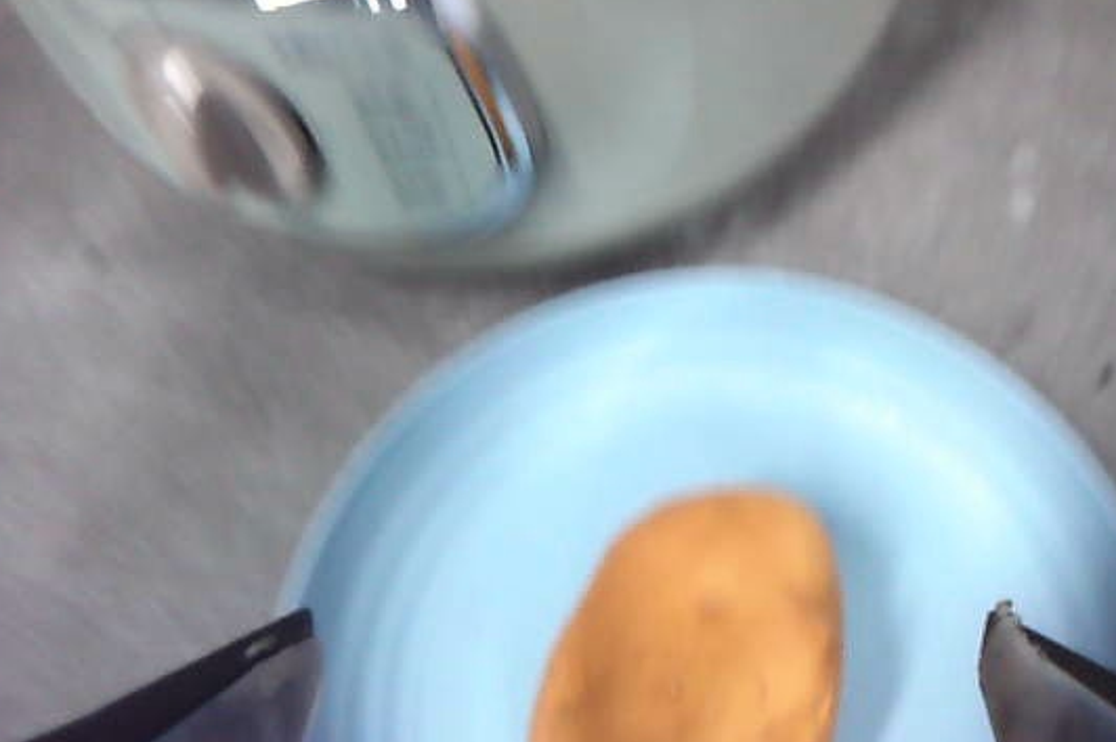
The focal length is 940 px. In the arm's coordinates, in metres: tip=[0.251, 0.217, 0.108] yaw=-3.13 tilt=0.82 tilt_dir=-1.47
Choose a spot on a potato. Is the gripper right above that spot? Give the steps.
Potato: at (691, 696)
Where the gripper would land: (672, 694)
Error right in the picture ≈ 0.004 m
Error up in the picture ≈ 0.000 m
Picture right, in the arm's axes = (cos(yaw), sin(yaw)) = (cos(-3.13), sin(-3.13)) = (-1.000, -0.012)
Picture up, in the arm's axes = (-sin(yaw), cos(yaw)) = (0.012, -1.000)
Move = error right × picture right + error up × picture up = 0.004 × (-1.000, -0.012) + 0.000 × (0.012, -1.000) = (-0.004, 0.000) m
Target = tip + move = (0.251, 0.217) + (-0.004, 0.000) = (0.247, 0.217) m
Length of the move = √((-0.004)² + 0.000²) = 0.004 m
Lined up (within 0.02 m)? 0.004 < 0.02, so yes
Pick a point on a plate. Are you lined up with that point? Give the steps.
Plate: at (953, 437)
Where the gripper would land: (672, 694)
Error right in the picture ≈ 0.068 m
Error up in the picture ≈ 0.073 m
Picture right, in the arm's axes = (cos(yaw), sin(yaw)) = (cos(-3.13), sin(-3.13)) = (-1.000, -0.012)
Picture up, in the arm's axes = (-sin(yaw), cos(yaw)) = (0.012, -1.000)
Move = error right × picture right + error up × picture up = 0.068 × (-1.000, -0.012) + 0.073 × (0.012, -1.000) = (-0.067, -0.074) m
Target = tip + move = (0.251, 0.217) + (-0.067, -0.074) = (0.184, 0.143) m
Length of the move = √((-0.067)² + (-0.074)²) = 0.100 m
Lined up (within 0.02 m)? 0.100 ≥ 0.02, so no
